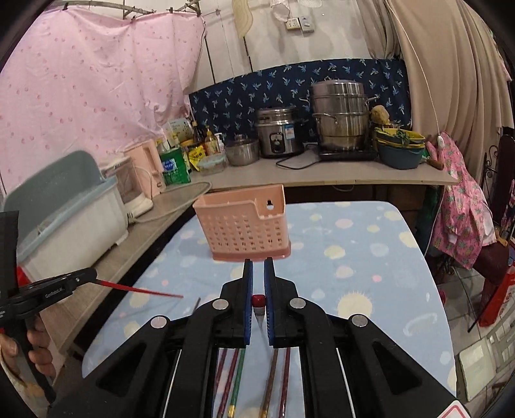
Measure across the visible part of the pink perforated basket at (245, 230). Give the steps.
Physical size ≈ 18.2 cm
Edge pixels: (202, 230), (286, 220)
Apparent size = sqrt((286 - 202)^2 + (230 - 220)^2) = 85 px
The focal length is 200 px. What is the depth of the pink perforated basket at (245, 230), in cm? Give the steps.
Distance from the camera = focal length * physical size / apparent size = 200 * 18.2 / 85 = 42.8 cm
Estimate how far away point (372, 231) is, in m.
0.432
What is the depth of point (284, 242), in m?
0.412
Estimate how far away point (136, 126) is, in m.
0.793
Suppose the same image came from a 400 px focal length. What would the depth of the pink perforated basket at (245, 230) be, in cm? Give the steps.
Distance from the camera = focal length * physical size / apparent size = 400 * 18.2 / 85 = 85.6 cm
